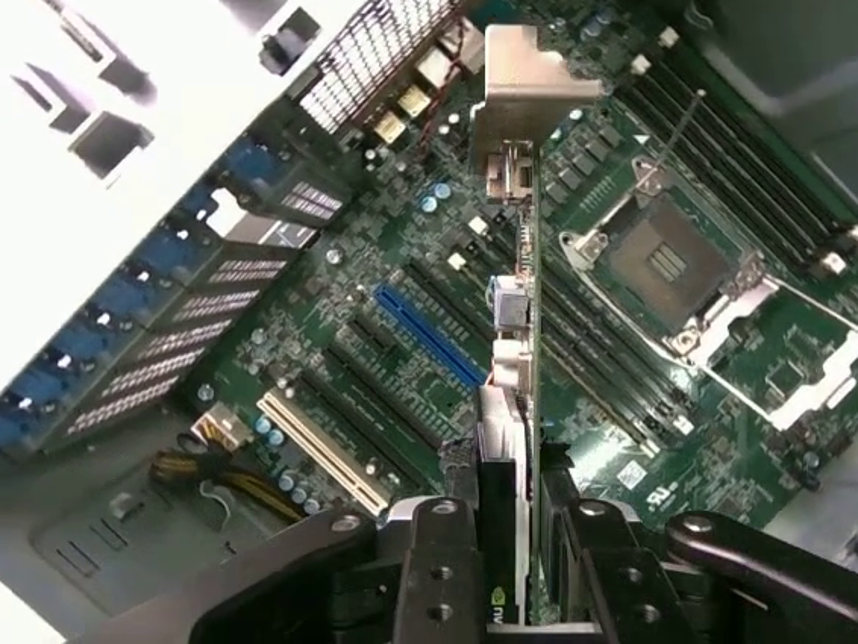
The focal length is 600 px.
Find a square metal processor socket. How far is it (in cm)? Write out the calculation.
Location: (663, 258)
Edge pixels: (633, 226), (706, 303)
Span in the image = √((706 - 633)² + (303 - 226)²) = 106 px
Physical span ≈ 5.7 cm
Distance from the camera = focal length · physical span / span in the image = 600 · 5.7 / 106 = 32.3 cm
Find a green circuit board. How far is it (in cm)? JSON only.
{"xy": [323, 332], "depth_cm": 31.7}
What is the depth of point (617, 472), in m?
0.32
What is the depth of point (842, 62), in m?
0.25
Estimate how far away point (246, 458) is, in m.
0.32
